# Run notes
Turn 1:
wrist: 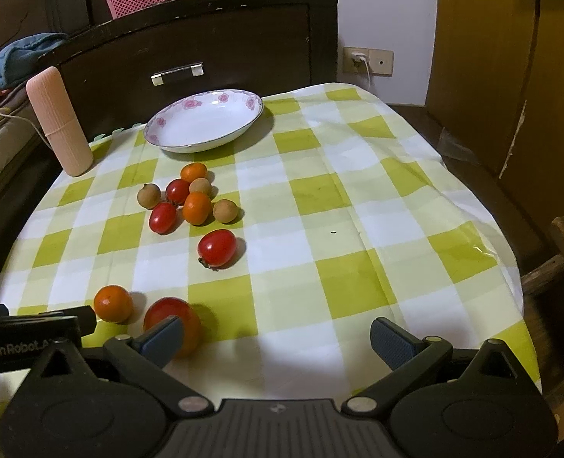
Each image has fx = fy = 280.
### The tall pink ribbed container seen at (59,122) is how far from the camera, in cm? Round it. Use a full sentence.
In camera coordinates, the tall pink ribbed container seen at (59,122) has a depth of 31 cm.

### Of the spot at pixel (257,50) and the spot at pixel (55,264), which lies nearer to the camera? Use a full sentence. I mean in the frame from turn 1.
Looking at the spot at pixel (257,50) and the spot at pixel (55,264), what sits nearer the lens is the spot at pixel (55,264).

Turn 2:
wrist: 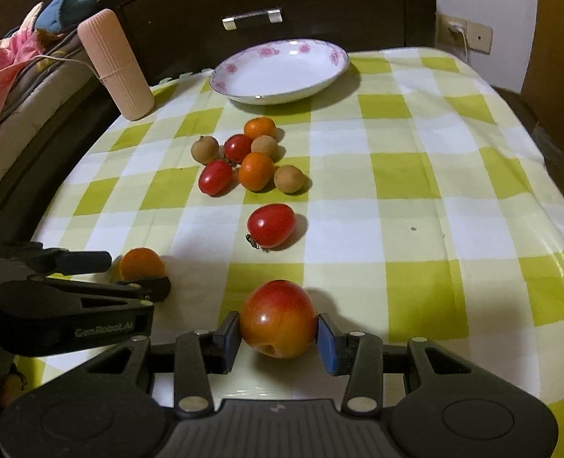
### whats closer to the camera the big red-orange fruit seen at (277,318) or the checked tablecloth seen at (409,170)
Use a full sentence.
Between the big red-orange fruit seen at (277,318) and the checked tablecloth seen at (409,170), the one more in the foreground is the big red-orange fruit.

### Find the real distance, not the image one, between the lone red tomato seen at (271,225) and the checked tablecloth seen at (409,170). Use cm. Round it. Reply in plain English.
Straight-line distance, the lone red tomato seen at (271,225) to the checked tablecloth seen at (409,170): 14 cm.

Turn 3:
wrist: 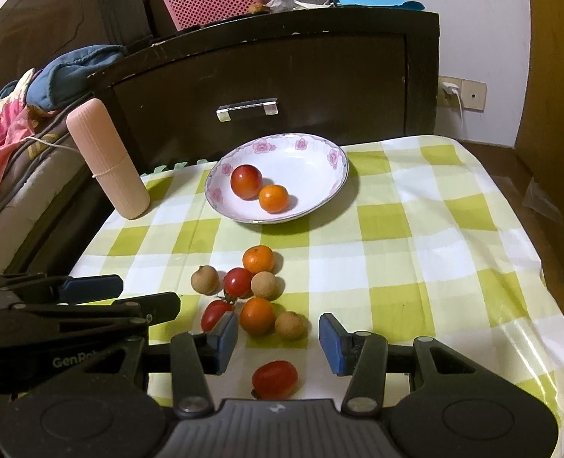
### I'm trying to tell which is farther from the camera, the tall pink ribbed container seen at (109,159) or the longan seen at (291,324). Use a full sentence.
Between the longan seen at (291,324) and the tall pink ribbed container seen at (109,159), the one that lies farther from the camera is the tall pink ribbed container.

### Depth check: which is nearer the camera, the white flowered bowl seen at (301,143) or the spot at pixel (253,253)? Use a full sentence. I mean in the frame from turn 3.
Looking at the white flowered bowl seen at (301,143) and the spot at pixel (253,253), the camera sits closer to the spot at pixel (253,253).

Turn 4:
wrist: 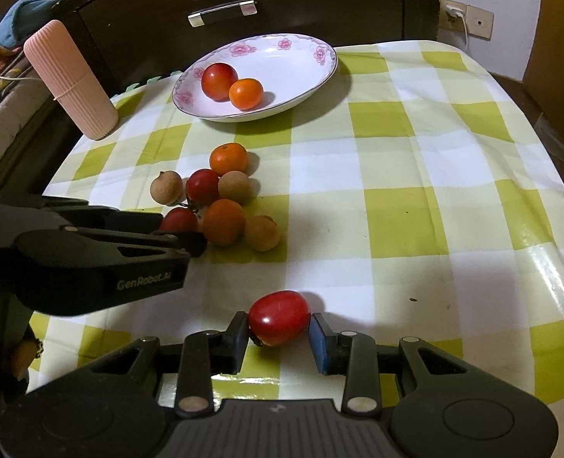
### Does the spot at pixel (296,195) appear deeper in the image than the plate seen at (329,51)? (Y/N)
N

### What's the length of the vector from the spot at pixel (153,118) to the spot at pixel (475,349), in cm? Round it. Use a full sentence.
The real-world distance between the spot at pixel (153,118) and the spot at pixel (475,349) is approximately 41 cm.

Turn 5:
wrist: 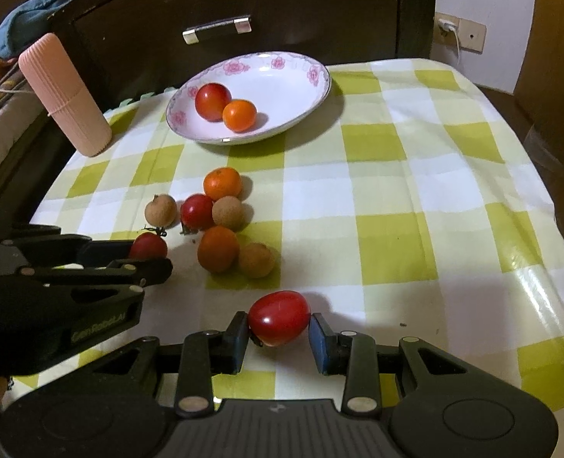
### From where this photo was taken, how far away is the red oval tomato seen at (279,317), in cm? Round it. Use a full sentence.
The image puts the red oval tomato seen at (279,317) at a depth of 13 cm.

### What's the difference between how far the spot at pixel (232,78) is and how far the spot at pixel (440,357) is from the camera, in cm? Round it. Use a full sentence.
Relative to the spot at pixel (440,357), the spot at pixel (232,78) is further back by 27 cm.

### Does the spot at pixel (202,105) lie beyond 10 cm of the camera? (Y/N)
Y

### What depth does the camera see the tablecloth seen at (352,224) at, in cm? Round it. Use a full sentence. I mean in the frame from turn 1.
The distance from the camera to the tablecloth seen at (352,224) is 28 cm.

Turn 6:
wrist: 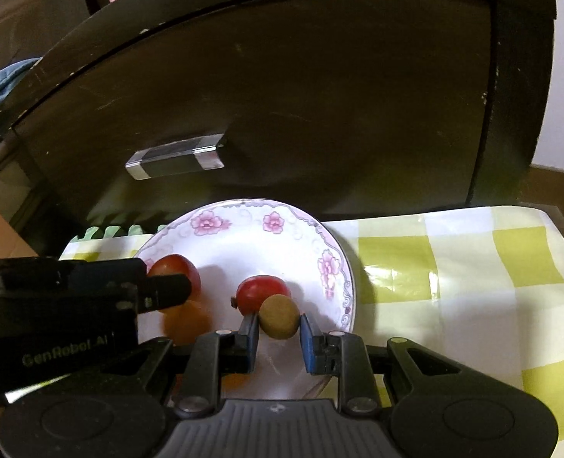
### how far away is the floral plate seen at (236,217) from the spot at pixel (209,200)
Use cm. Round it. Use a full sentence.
In the real scene, the spot at pixel (209,200) and the floral plate seen at (236,217) are separated by 4 cm, point to point.

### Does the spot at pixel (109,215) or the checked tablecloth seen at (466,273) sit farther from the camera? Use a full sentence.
Of the spot at pixel (109,215) and the checked tablecloth seen at (466,273), the more remote from the camera is the spot at pixel (109,215).

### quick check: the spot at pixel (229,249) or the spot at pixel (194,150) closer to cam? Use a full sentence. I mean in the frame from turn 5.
For the spot at pixel (229,249) versus the spot at pixel (194,150), closer to the camera is the spot at pixel (229,249).

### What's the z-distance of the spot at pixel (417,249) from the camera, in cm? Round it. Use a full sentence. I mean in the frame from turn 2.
Relative to the camera, the spot at pixel (417,249) sits at a depth of 19 cm.

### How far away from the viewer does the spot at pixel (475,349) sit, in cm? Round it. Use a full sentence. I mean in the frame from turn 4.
The spot at pixel (475,349) sits 14 cm from the camera.

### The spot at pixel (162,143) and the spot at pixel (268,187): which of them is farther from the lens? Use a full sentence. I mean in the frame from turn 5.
Between the spot at pixel (162,143) and the spot at pixel (268,187), the one lying at greater depth is the spot at pixel (162,143).

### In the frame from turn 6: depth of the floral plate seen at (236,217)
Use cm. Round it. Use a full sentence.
Along the camera's viewing axis, the floral plate seen at (236,217) is 24 cm out.

